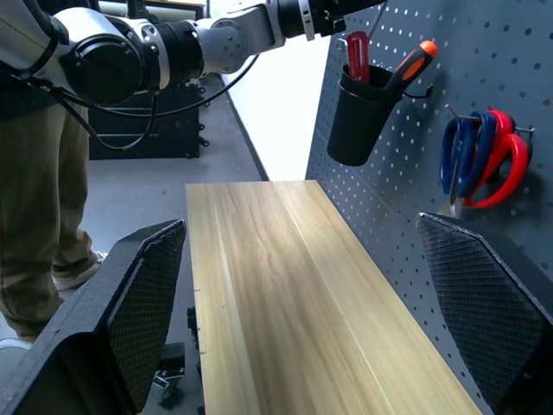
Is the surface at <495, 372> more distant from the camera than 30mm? yes
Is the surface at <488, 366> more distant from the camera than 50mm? yes
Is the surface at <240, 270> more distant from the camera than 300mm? yes
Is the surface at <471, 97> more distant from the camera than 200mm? yes
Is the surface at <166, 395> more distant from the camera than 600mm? yes
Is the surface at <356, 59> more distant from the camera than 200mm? yes
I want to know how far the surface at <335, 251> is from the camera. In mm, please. The surface at <335, 251> sits about 574mm away.
